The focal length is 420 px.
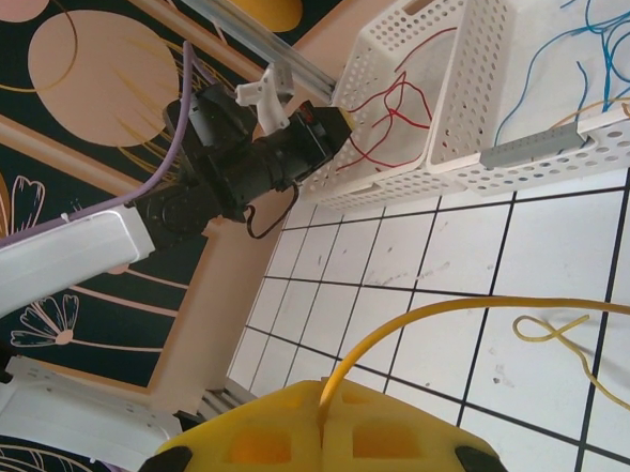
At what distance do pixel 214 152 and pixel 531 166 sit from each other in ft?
0.97

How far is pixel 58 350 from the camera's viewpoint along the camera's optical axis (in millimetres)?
703

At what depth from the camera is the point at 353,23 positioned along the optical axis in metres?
0.82

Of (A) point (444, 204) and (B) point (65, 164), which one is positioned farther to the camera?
(B) point (65, 164)

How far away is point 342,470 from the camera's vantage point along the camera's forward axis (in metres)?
0.06

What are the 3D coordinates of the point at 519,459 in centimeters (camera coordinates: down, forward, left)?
(16.9, 31.4, -15.5)

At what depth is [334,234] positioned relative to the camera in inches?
26.69

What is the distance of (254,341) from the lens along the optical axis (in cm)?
74.4

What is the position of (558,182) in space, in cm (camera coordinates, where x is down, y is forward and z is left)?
(-4.9, 38.8, -22.4)

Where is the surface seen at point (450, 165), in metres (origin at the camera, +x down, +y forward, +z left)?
(-0.065, 0.392, -0.126)

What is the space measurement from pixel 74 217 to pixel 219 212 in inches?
5.26

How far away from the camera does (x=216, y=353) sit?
0.84 metres

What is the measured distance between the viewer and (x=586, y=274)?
13.12 inches

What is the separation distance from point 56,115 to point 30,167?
0.334 feet

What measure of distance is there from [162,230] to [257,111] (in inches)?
7.27

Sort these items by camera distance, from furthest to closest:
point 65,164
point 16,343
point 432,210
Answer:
point 65,164 > point 16,343 > point 432,210

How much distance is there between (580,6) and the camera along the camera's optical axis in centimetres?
45.0

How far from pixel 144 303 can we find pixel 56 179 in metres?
0.26

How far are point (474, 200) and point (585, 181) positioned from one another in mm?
115

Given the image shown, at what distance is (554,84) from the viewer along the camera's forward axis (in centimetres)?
43.6

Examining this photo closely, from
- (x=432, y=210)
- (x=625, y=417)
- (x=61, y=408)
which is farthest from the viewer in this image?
(x=432, y=210)

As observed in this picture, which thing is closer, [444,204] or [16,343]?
[444,204]

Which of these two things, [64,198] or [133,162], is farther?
[133,162]
